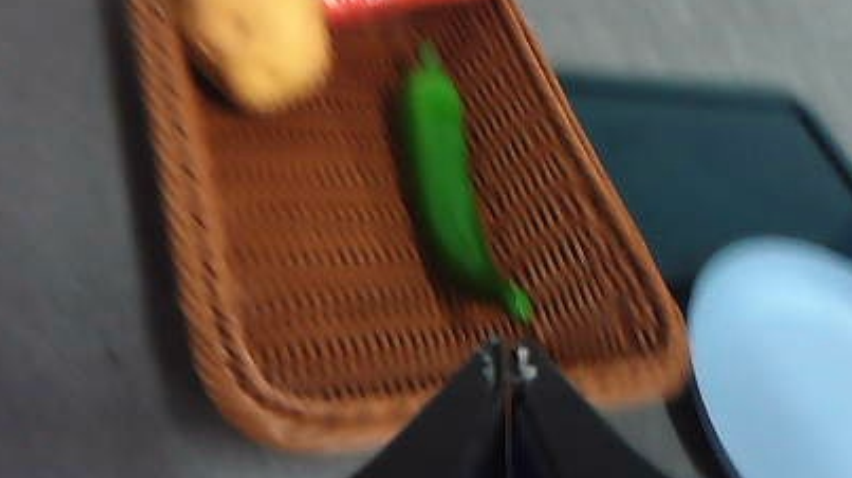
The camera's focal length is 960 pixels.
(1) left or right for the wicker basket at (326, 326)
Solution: left
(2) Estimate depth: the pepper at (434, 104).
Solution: 440 millimeters
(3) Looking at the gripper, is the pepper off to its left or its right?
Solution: left
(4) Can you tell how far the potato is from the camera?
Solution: 395 millimeters
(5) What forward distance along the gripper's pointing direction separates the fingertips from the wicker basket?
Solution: 216 millimeters
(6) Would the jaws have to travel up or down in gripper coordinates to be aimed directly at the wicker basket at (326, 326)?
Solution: down
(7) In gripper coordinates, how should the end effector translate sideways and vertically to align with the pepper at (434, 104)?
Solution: left: 34 millimeters, down: 50 millimeters
